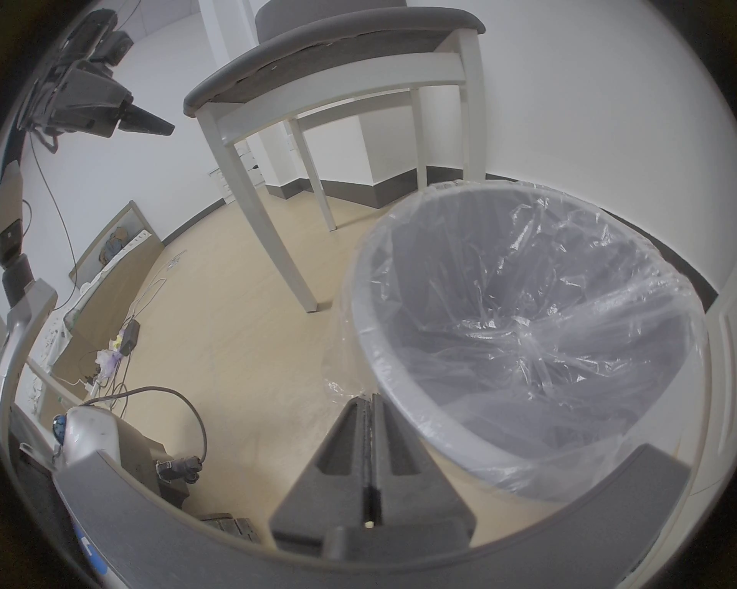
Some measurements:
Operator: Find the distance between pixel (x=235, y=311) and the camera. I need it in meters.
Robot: 0.512 m.
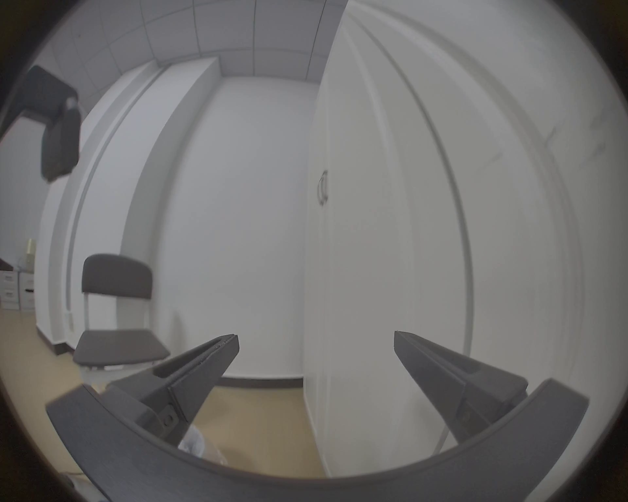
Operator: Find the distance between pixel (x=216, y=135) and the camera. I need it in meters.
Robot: 1.091 m.
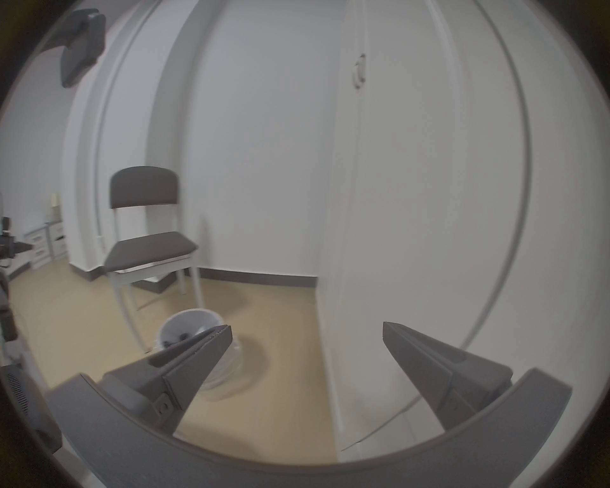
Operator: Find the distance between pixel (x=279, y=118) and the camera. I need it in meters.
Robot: 0.851 m.
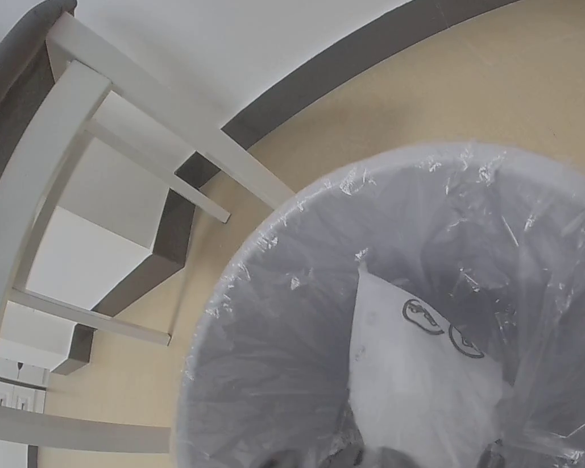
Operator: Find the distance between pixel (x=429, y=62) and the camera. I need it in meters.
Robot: 0.530 m.
